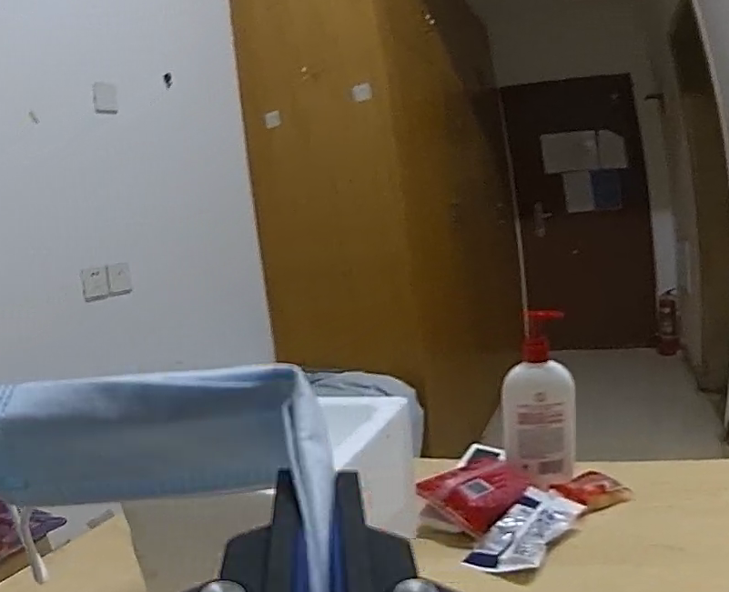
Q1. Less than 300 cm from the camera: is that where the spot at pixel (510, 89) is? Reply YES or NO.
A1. NO

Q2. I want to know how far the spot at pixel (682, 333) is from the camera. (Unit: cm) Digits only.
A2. 349.7

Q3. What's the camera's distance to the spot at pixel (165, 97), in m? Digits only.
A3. 1.666

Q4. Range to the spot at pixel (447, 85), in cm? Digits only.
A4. 260.9

